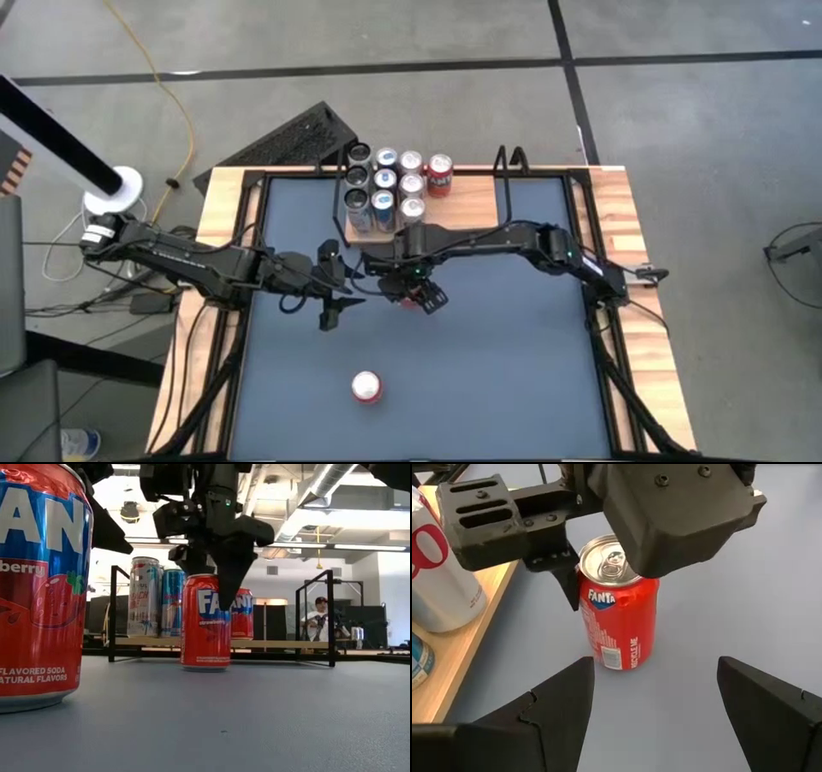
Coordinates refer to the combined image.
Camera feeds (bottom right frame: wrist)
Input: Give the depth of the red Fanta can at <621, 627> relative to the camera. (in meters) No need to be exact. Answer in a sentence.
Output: From the lens, the red Fanta can at <621, 627> is about 0.20 meters away.
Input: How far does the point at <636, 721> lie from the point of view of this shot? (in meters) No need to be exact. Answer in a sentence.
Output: The picture puts the point at <636, 721> at a depth of 0.25 meters.
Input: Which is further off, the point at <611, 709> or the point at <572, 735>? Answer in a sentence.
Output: Between the point at <611, 709> and the point at <572, 735>, the more distant from the lens is the point at <611, 709>.
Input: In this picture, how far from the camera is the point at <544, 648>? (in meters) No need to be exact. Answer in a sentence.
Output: The distance between the lens and the point at <544, 648> is 0.30 meters.
